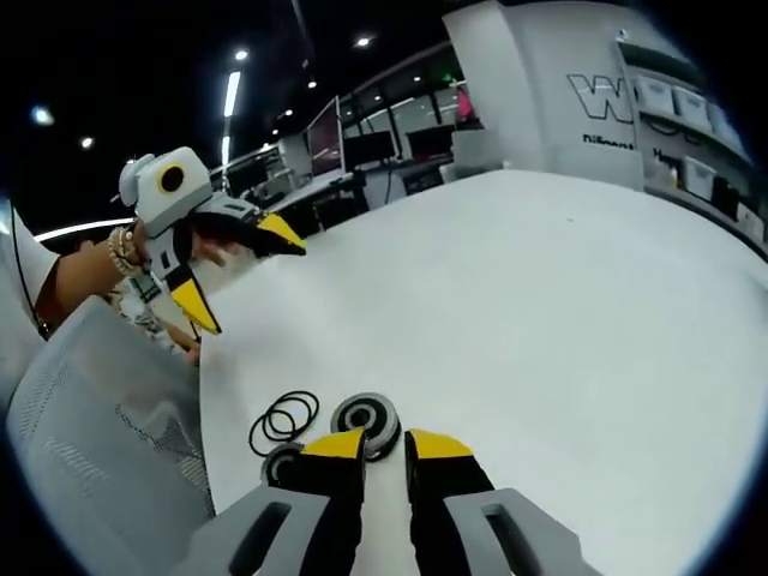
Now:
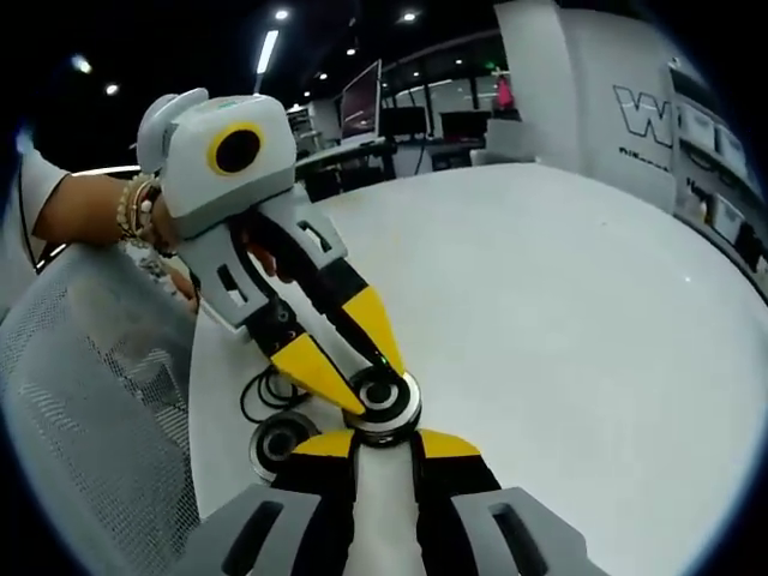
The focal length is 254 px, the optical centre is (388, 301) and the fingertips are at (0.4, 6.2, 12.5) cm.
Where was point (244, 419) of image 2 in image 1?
[253, 453]
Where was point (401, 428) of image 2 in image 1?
[385, 445]
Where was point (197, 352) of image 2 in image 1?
[203, 395]
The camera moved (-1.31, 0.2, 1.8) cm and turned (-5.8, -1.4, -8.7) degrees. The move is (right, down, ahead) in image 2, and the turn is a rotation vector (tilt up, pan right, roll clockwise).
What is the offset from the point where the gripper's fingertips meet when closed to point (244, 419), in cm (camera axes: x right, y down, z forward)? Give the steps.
Match in image 1: (253, 453)
Lens distortion: too large to triangulate
Depth ≈ 13.5 cm
Right of the camera ≈ -9.5 cm
Down from the camera ≈ 7.7 cm
Offset = (right, down, depth) - fingertips = (-9.5, 7.7, 13.5) - (0.4, 6.2, 12.5) = (-9.9, 1.5, 1.0) cm
Between the fingers? no
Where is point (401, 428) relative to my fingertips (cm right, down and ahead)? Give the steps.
Match in image 1: (385, 445)
Lens distortion: too large to triangulate
Depth ≈ 10.9 cm
Right of the camera ≈ 0.6 cm
Down from the camera ≈ 6.0 cm
Offset = (right, down, depth) - fingertips = (0.6, 6.0, 10.9) - (0.4, 6.2, 12.5) = (0.2, -0.2, -1.6) cm
Between the fingers? yes
